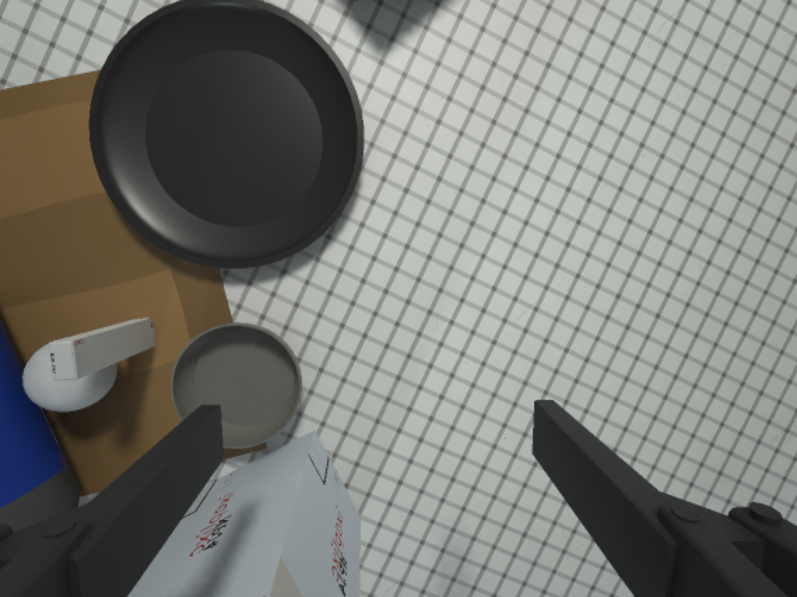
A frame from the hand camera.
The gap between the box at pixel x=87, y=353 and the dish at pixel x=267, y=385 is 2.2 centimetres.
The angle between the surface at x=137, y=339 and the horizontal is 90°.
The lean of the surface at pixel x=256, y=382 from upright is 90°.
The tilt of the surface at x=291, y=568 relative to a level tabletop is 90°.
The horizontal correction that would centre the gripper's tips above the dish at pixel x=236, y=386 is 8.5 centimetres.
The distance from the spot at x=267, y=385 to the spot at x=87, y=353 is 9.9 centimetres.
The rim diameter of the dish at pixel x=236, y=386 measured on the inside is 7.5 centimetres.
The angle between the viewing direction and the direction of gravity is 8°.
